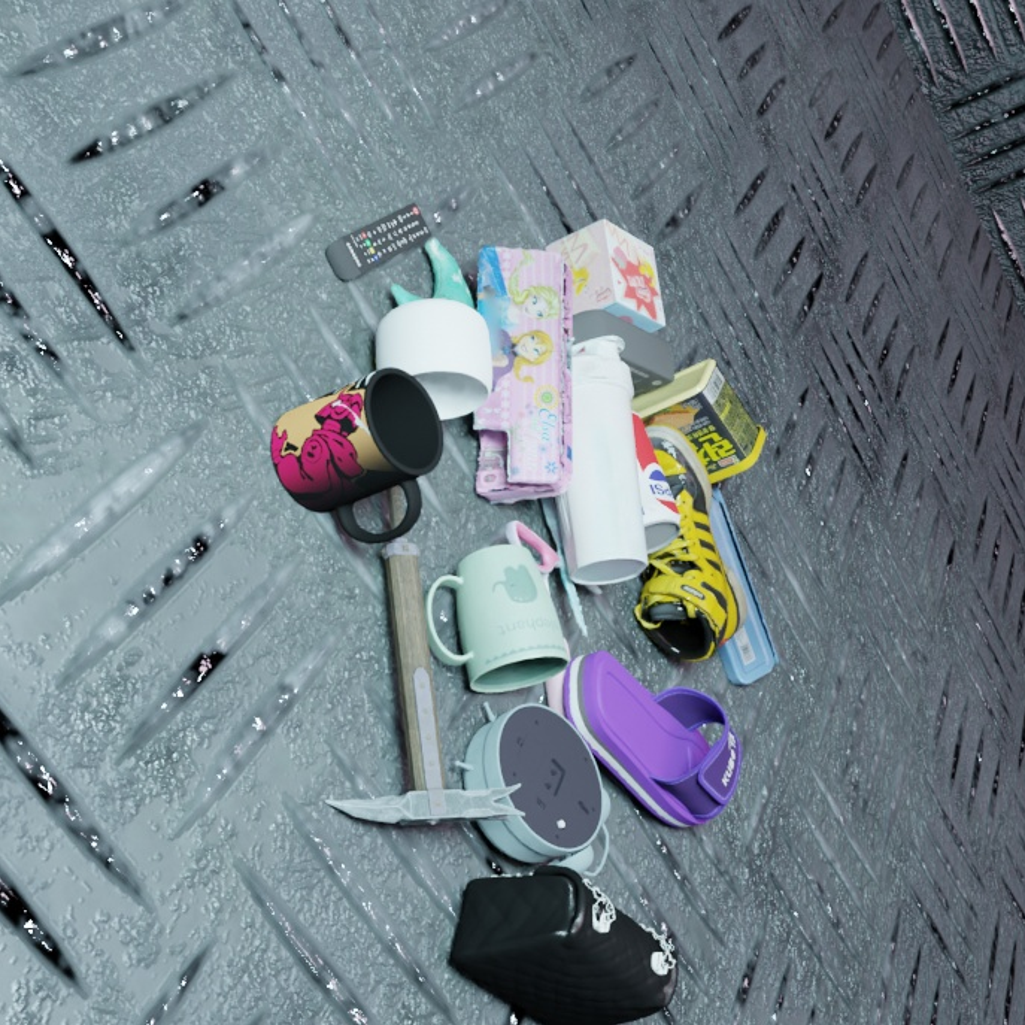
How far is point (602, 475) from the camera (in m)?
1.194
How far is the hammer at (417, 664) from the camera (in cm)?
103.9
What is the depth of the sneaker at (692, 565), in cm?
135.9
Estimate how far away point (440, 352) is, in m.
1.093
